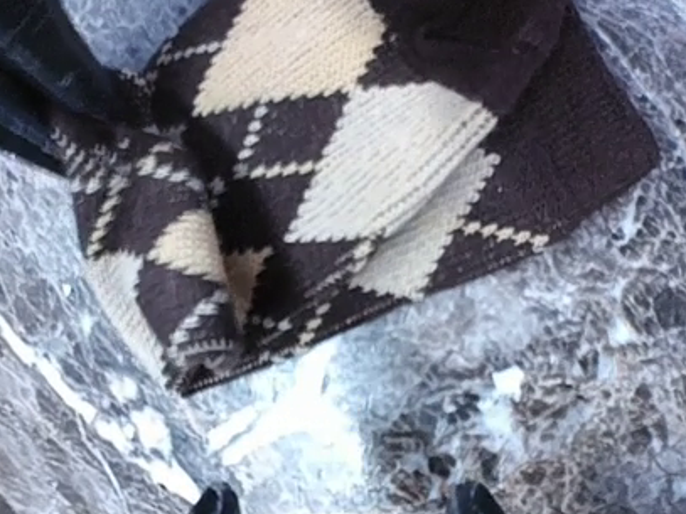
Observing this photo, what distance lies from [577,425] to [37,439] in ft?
0.482

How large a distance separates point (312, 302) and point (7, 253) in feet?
0.342

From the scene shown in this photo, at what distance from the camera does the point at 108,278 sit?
111 millimetres

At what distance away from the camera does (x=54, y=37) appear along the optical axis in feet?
0.285

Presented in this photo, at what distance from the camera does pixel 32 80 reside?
90 mm

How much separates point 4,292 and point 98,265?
0.068 meters

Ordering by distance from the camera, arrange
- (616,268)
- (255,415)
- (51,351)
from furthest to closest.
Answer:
1. (51,351)
2. (255,415)
3. (616,268)

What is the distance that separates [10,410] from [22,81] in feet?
0.362

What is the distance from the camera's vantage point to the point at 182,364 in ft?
0.326

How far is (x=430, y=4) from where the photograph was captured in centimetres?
10.6

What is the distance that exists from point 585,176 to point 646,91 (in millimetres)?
25

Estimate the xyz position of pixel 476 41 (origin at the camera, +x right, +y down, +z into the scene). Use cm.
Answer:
(2.4, -4.0, 10.0)

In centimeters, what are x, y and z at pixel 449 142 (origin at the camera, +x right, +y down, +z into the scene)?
(1.9, -2.1, 10.1)

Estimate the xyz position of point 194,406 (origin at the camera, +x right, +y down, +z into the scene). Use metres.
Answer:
(-0.036, 0.036, 0.133)

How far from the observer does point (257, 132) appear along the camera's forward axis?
11.7cm

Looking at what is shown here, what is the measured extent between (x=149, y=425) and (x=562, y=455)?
0.325 ft

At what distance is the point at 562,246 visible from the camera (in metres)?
0.108

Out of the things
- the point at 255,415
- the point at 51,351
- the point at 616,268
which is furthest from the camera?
the point at 51,351

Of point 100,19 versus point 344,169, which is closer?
point 344,169

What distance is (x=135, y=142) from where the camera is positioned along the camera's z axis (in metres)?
0.109

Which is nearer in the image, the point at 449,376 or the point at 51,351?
the point at 449,376

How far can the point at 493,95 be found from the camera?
96mm
